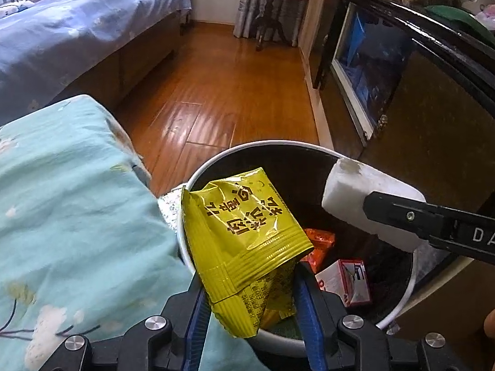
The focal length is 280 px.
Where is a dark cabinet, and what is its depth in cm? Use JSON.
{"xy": [452, 125], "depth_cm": 31.3}
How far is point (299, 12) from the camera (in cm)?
183.1
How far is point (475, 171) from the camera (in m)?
0.268
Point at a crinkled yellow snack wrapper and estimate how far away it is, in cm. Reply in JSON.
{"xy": [244, 237], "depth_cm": 10.5}
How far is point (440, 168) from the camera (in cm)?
34.2
